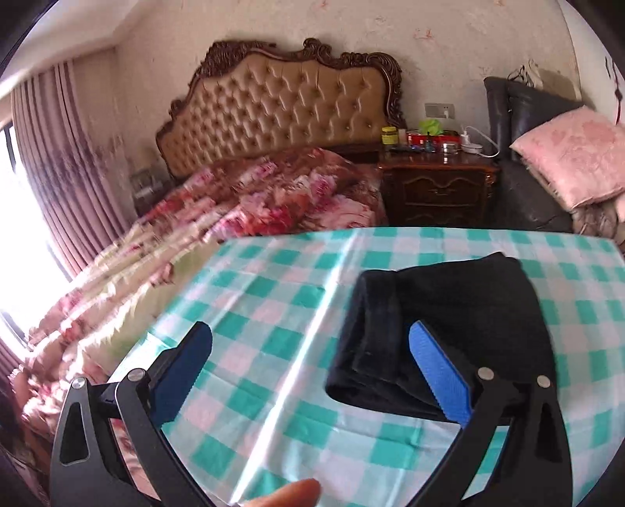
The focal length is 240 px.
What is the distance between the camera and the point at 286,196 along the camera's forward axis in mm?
912

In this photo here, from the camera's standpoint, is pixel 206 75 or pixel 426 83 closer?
pixel 426 83

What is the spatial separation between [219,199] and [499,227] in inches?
54.35

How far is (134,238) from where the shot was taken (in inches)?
42.34

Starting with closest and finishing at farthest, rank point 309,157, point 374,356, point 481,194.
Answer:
point 374,356
point 481,194
point 309,157

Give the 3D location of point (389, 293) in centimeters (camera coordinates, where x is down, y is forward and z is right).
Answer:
(4.9, 31.3, 10.6)

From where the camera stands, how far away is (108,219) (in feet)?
5.705

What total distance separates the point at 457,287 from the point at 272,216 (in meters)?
0.675

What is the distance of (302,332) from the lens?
39.9 cm

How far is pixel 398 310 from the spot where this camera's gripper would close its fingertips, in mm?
199

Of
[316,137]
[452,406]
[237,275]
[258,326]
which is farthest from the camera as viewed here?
[316,137]

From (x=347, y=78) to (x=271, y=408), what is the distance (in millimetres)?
1462

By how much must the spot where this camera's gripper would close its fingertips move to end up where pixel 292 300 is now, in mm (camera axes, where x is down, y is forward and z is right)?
(49, 338, -38)

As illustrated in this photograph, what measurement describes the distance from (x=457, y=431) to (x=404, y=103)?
1.482m

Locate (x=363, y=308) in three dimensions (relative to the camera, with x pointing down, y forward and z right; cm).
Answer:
(7.4, 33.6, 7.4)

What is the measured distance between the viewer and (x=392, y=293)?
0.312 m

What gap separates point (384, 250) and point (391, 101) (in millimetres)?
1063

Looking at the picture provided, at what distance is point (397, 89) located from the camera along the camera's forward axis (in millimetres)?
1024

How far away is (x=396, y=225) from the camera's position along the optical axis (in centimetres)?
115.7

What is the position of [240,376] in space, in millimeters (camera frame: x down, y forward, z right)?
(193, 344, -116)

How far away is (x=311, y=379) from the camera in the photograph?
1.035 feet

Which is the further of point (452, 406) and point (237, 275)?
point (237, 275)

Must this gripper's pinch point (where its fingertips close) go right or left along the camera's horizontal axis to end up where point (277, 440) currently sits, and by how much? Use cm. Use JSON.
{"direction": "left", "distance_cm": 4.4}

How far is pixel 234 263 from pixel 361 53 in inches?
49.84

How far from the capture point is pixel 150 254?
0.872 metres

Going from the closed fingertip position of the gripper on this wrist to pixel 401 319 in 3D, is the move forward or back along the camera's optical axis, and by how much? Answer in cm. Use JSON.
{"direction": "forward", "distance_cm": 15.0}

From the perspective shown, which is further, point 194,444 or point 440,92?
point 440,92
